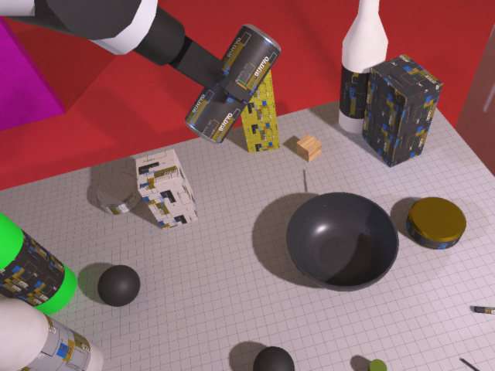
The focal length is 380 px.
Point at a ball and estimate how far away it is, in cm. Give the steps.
Location: (118, 285)
Edges: (97, 285), (139, 285)
Apparent size = 139 - 97 = 42 px
Actual size ≈ 6.3 cm
Distance = focal length * actual size / apparent size = 380 * 6.3 / 42 = 57.0 cm
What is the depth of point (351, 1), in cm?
226.8
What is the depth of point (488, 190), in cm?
66.1
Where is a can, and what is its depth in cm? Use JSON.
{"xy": [244, 70], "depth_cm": 41.6}
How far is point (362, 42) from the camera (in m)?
0.633
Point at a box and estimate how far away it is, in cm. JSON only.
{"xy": [399, 109], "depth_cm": 61.6}
